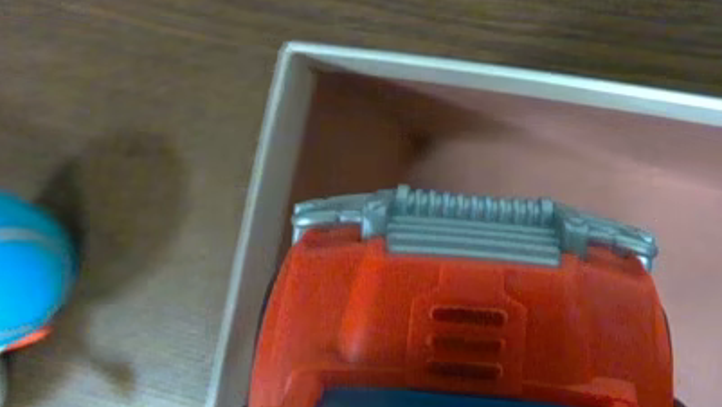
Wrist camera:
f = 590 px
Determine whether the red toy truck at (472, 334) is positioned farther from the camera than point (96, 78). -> no
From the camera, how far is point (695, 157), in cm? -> 13.5
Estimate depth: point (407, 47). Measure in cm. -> 21.0
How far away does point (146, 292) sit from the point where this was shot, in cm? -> 24.3
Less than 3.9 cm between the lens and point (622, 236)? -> no
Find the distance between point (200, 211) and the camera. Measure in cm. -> 23.6
